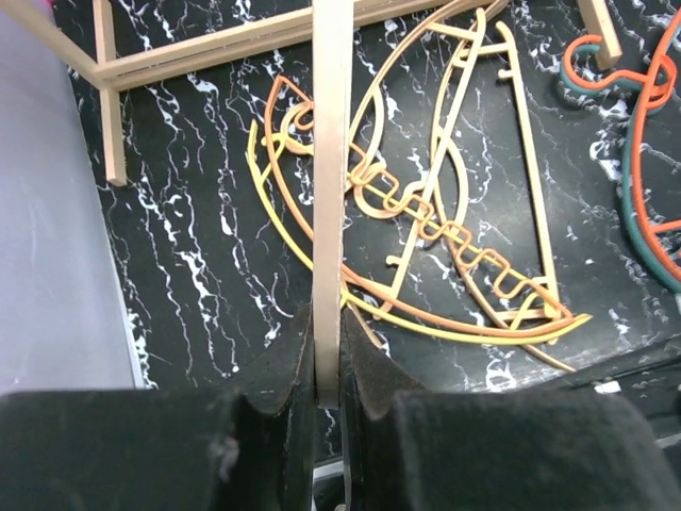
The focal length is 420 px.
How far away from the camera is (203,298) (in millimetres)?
488

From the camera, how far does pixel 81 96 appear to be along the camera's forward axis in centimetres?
55.8

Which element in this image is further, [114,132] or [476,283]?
[114,132]

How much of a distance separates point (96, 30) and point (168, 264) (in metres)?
0.332

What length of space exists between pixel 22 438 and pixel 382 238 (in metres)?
0.446

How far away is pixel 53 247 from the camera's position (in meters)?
0.458

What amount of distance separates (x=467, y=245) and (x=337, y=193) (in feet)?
1.164

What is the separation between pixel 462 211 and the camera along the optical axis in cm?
45.3

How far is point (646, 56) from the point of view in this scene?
0.459 meters

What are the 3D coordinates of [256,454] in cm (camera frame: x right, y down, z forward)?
(-0.8, 2.2, 4.6)

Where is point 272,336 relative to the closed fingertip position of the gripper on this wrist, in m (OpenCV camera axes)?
(-0.065, 0.069, 0.320)

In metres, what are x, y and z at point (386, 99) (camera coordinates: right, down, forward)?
(0.064, -0.189, 0.496)

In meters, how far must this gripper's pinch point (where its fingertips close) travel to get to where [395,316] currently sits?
0.289

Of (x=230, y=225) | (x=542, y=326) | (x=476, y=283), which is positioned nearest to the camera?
(x=542, y=326)

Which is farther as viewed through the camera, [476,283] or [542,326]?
[476,283]

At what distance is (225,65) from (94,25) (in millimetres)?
212

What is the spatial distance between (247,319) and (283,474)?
42.9 centimetres

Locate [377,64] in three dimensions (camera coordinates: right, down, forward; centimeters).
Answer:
(5.4, -23.5, 50.5)

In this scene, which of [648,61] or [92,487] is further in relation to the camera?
[648,61]

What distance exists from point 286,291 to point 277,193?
117mm

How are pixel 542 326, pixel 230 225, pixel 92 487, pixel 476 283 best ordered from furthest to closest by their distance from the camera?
pixel 230 225 → pixel 476 283 → pixel 542 326 → pixel 92 487

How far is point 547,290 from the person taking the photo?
0.432m

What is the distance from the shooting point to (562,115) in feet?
1.519

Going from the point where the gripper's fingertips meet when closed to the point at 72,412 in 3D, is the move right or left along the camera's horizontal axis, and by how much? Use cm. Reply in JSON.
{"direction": "left", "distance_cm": 1.9}

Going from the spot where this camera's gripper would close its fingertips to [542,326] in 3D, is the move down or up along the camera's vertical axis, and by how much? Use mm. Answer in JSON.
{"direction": "down", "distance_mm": 46}

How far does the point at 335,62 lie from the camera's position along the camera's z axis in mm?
89

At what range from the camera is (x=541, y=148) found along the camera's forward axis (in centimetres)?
46.0
